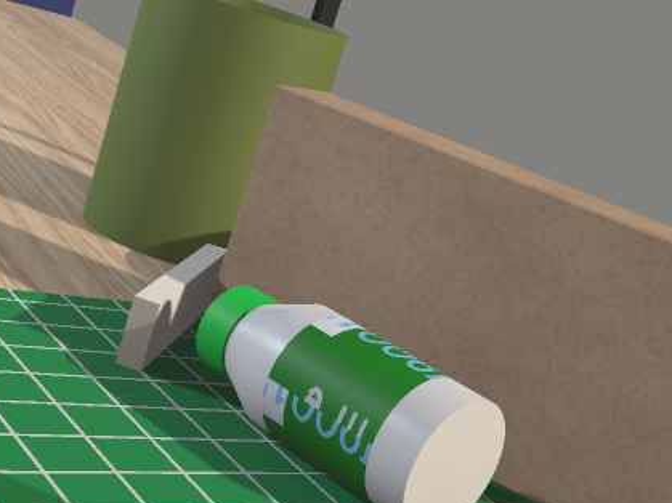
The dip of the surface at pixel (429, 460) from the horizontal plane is 90 degrees.
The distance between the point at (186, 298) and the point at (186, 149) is 0.11 m.
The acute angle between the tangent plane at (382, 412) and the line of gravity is 29 degrees.
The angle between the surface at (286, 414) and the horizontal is 75 degrees.
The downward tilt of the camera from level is 12 degrees.
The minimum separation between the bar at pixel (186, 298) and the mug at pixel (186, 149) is 0.05 m.
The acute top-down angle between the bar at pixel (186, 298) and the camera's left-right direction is 81 degrees.
